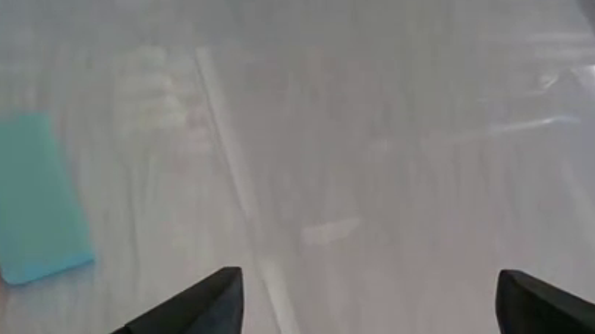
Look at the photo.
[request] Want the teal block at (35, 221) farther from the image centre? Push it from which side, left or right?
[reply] Right.
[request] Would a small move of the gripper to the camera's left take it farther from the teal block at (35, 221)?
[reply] No.
